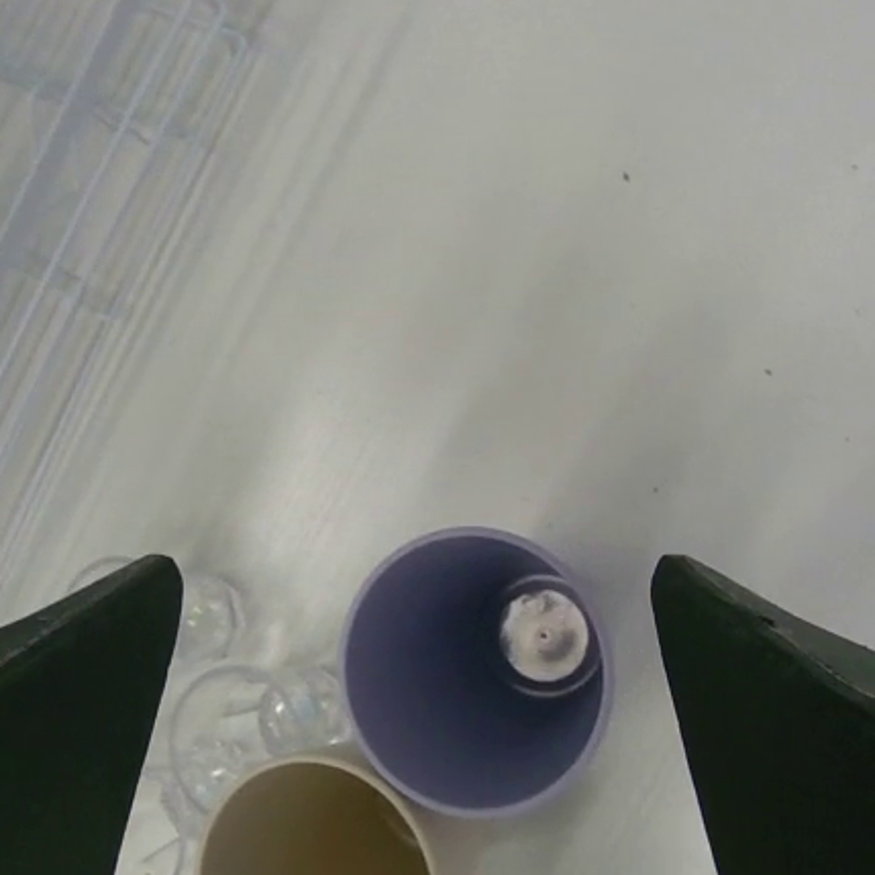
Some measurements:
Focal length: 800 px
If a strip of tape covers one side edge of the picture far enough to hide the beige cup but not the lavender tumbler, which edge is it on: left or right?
Left.

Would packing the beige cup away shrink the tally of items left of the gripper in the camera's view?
Yes.

